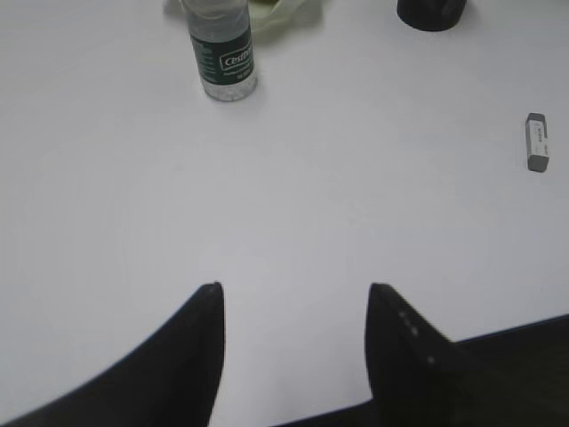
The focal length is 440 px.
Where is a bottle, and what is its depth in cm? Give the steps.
Position in the image: (218, 22)
Edge pixels: (194, 52), (252, 44)
Size in the image = sqrt((252 - 194)^2 + (52 - 44)^2) = 59 px
Actual size ≈ 5.5 cm
Depth = focal length * actual size / size in the image = 440 * 5.5 / 59 = 41.0 cm
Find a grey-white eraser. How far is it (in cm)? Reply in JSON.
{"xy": [536, 126], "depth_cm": 43.0}
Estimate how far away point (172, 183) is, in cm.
41.0
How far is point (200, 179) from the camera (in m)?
0.412
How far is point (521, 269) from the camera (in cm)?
36.1
